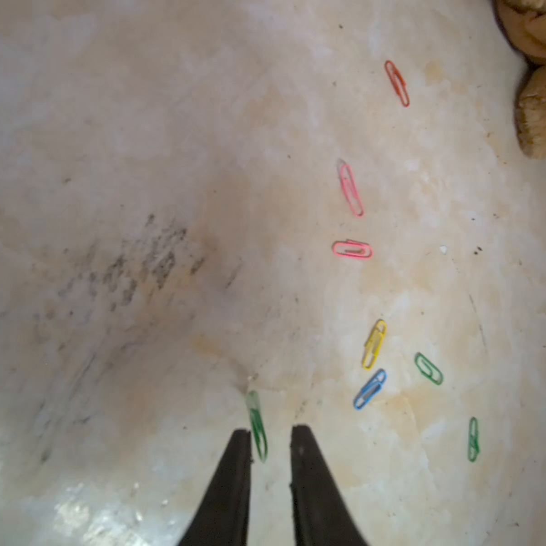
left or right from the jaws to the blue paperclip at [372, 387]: Right.
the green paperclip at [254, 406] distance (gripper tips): 1.9 in.
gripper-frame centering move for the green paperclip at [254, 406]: Left 0.3 in, then down 1.1 in.
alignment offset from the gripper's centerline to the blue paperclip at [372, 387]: Right 2.3 in, then down 1.8 in.
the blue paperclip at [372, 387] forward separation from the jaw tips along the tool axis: 2.5 in.
